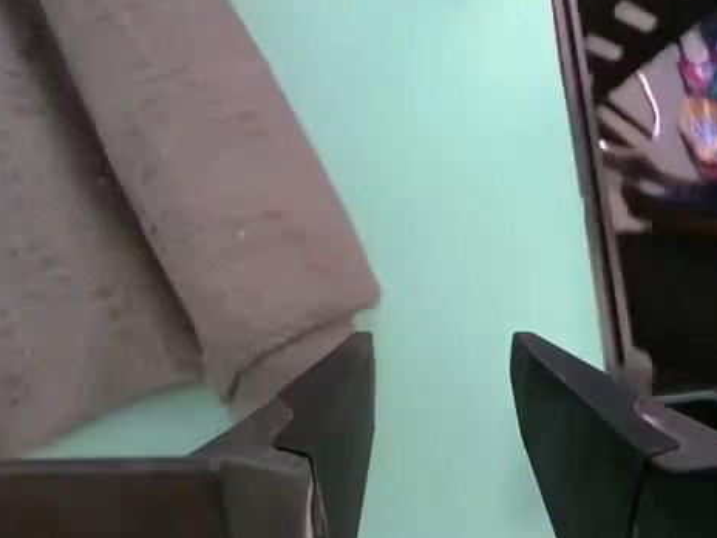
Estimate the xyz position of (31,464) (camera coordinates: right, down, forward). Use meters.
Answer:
(-0.024, 0.014, 0.038)

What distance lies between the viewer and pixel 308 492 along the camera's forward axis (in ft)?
0.190

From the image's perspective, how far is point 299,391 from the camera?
77 mm

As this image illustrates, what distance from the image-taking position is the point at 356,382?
83mm

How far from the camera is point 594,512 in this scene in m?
0.068

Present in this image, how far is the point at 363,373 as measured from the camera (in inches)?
3.47

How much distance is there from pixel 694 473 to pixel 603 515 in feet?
0.073

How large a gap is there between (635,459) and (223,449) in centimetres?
5.0

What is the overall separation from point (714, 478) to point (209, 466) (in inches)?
1.80

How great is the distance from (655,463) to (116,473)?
0.055 m

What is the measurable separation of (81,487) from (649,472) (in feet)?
0.186

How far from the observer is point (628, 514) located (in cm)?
6.0

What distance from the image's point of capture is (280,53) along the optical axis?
0.740 feet

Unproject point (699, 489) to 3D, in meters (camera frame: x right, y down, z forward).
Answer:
(0.034, 0.022, 0.047)

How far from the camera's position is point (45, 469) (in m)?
0.037

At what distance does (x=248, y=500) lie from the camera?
0.137 feet

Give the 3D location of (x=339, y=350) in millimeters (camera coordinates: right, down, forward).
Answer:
(-3, 15, 96)
